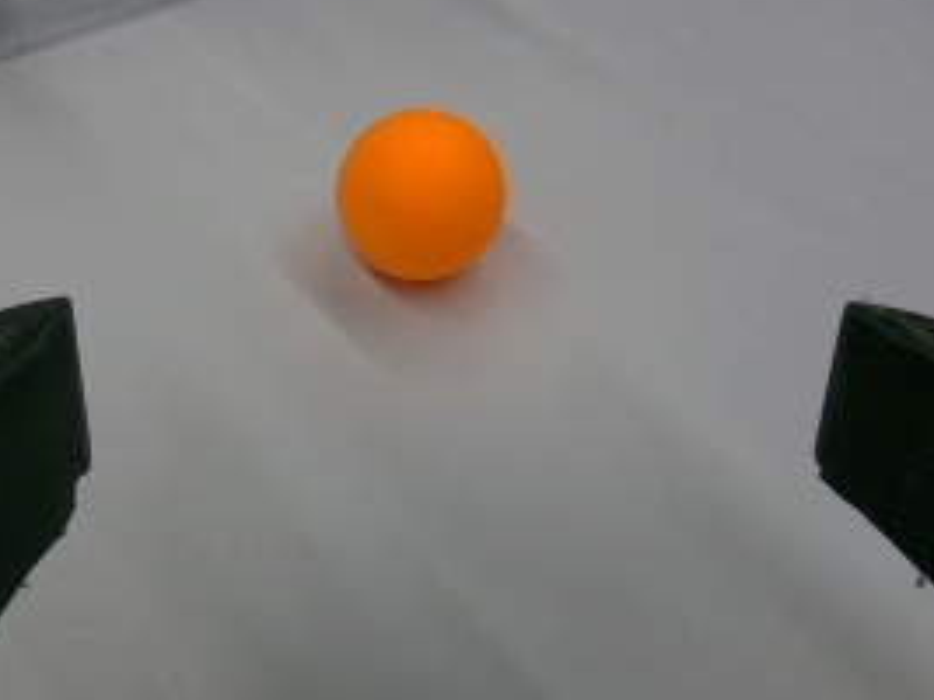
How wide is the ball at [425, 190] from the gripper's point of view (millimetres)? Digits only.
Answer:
38
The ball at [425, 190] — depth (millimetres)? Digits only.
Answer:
164
